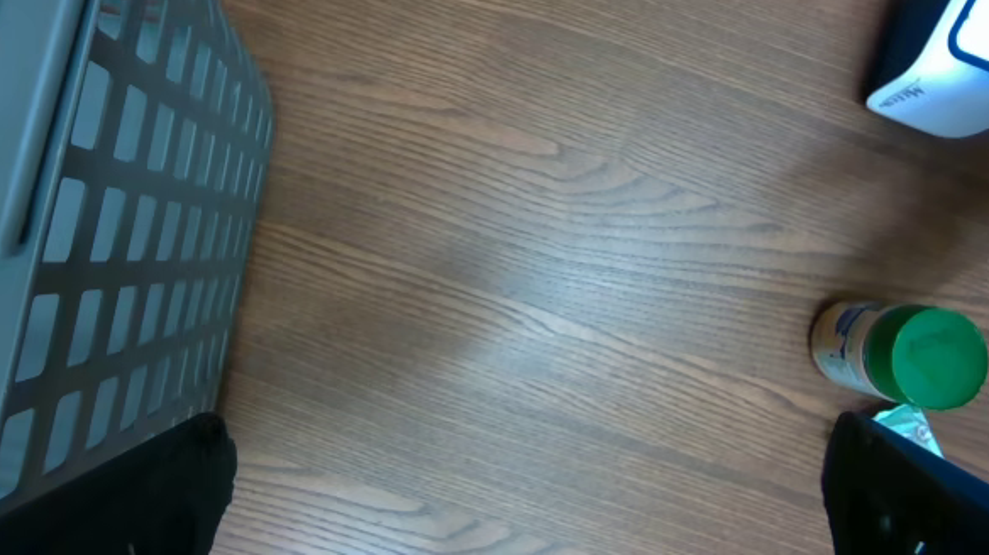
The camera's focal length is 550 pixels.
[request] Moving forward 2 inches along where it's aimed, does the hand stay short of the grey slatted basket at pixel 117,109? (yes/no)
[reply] yes
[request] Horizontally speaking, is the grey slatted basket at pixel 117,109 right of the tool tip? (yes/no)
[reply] no
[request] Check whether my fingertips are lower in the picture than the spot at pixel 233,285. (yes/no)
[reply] yes
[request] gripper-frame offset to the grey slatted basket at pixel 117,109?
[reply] 4.8 inches to the left, 1.5 inches up and 4.1 inches forward
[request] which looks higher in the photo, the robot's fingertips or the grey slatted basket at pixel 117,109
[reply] the grey slatted basket at pixel 117,109
